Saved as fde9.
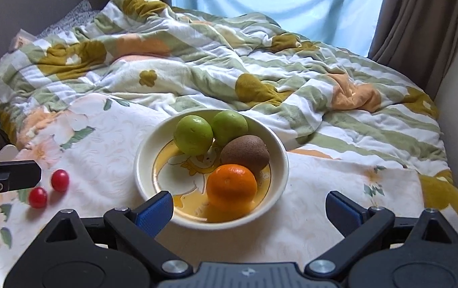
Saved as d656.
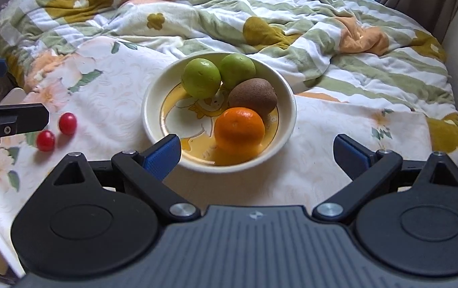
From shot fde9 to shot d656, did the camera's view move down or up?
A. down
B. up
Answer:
A. down
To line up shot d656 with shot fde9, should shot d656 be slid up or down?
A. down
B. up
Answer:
A. down
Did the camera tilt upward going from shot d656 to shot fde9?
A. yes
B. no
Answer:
A. yes
